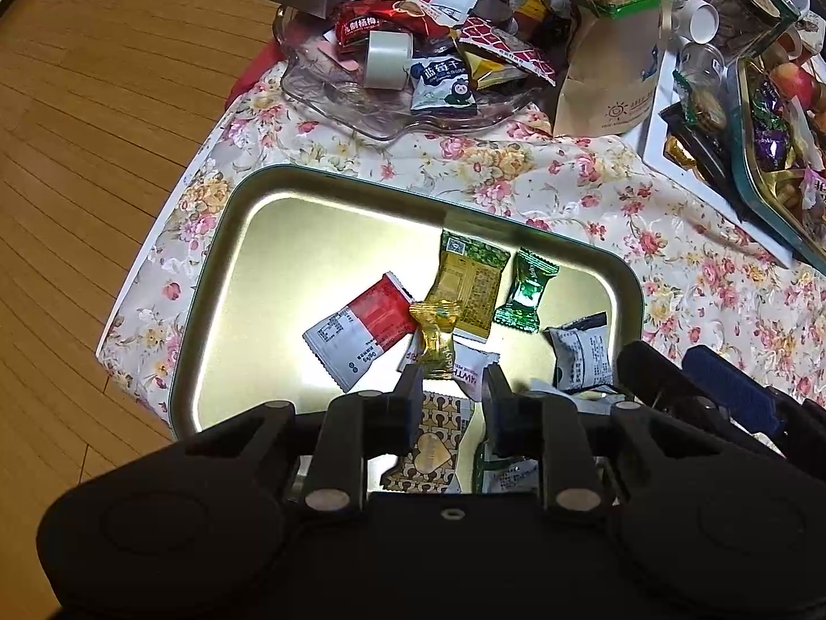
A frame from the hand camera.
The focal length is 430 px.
### Scanning the photo from its left edge to its right, does the centre come before or after the shallow gold-lined tin tray at column 268, row 222?
after

### The red-and-white packet at column 365, row 329 is not as close as the green candy at column 524, row 296 to which side edge of the photo, left or right?
right

### Would the shallow gold-lined tin tray at column 268, row 222 sit on the right once the photo is rotated through 180 degrees?
yes

### Going to the red-and-white packet at column 365, row 329 after the green candy at column 524, row 296, would the gripper head left or right?
left

